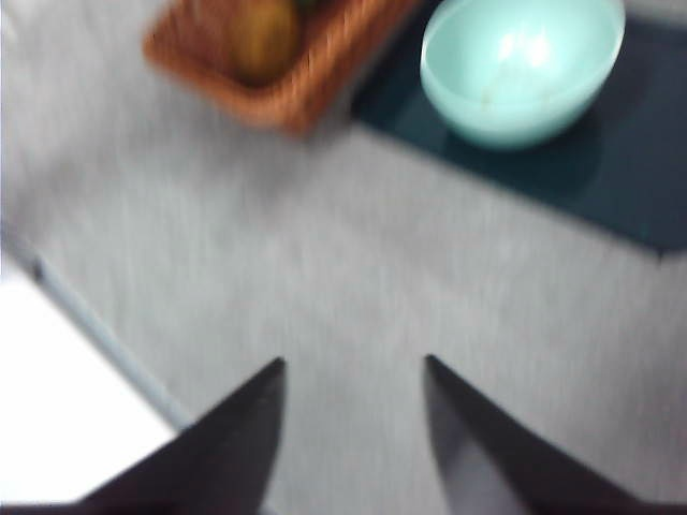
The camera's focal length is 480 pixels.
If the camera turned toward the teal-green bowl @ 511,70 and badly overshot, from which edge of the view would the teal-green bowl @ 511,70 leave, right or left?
Left.
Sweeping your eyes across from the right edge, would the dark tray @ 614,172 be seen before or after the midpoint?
Before.
